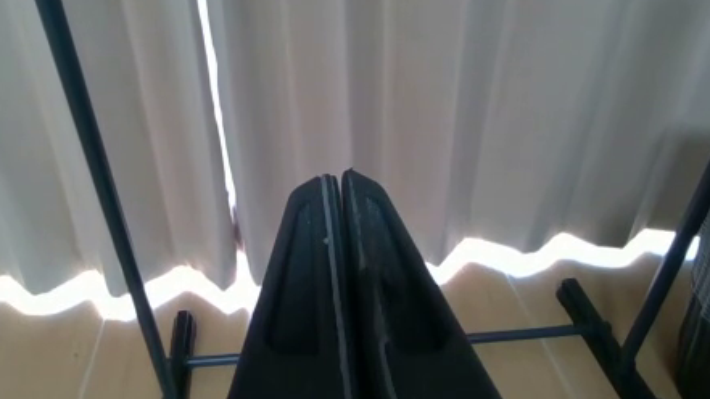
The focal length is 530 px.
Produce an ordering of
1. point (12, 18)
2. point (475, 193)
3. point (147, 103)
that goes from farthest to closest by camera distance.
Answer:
point (475, 193) → point (147, 103) → point (12, 18)

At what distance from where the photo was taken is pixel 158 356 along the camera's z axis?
2.446 ft

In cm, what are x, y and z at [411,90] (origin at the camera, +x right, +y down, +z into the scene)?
(9.0, -18.0, 89.5)

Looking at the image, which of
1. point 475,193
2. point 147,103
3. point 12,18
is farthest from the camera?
point 475,193

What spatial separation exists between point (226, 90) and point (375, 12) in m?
0.257

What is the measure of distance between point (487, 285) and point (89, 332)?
2.589ft

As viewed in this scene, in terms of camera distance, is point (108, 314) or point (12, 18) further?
point (108, 314)

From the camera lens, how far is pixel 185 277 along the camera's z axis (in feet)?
3.480

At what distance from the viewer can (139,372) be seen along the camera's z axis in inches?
35.43

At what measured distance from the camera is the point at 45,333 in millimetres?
962

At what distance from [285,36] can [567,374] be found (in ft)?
2.375

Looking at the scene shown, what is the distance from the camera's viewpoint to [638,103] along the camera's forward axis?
0.983 metres

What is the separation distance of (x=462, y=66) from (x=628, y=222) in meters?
0.540

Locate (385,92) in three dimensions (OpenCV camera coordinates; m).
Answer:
(0.048, -0.179, 0.902)

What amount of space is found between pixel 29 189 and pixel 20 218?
0.231 ft

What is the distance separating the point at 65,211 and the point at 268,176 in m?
0.401

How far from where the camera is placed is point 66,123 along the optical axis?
2.609 feet

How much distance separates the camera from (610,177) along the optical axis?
1.071m

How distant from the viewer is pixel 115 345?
0.947 m

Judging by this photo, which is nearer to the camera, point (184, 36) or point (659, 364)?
point (184, 36)

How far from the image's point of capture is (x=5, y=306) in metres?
1.013

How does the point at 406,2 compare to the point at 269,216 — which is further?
the point at 269,216

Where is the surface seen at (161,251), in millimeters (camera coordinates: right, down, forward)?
(-392, 105, 1035)
